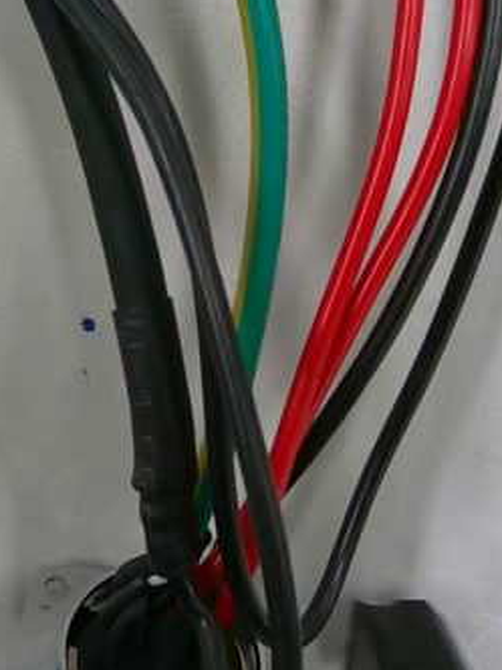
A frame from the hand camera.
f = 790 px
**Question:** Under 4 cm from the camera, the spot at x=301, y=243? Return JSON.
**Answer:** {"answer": false}

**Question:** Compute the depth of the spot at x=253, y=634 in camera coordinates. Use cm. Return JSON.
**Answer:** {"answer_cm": 8.6}

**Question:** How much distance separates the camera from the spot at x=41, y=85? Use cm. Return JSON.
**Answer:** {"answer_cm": 8.8}

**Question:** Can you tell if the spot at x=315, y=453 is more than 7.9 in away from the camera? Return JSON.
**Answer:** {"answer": false}

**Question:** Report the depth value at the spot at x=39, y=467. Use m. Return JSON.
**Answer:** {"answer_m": 0.102}

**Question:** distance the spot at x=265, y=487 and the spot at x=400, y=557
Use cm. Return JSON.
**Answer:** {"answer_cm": 3.6}

